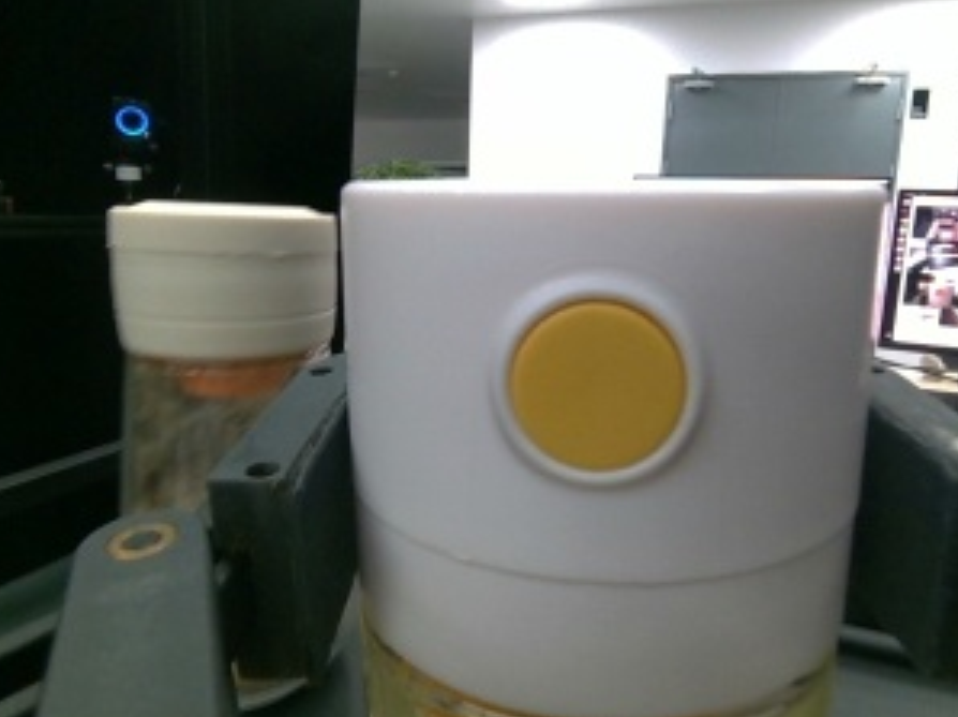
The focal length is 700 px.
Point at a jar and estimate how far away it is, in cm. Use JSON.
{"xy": [612, 464], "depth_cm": 6.0}
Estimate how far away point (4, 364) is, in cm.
119.3
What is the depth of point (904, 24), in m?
3.121
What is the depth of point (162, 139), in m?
1.428
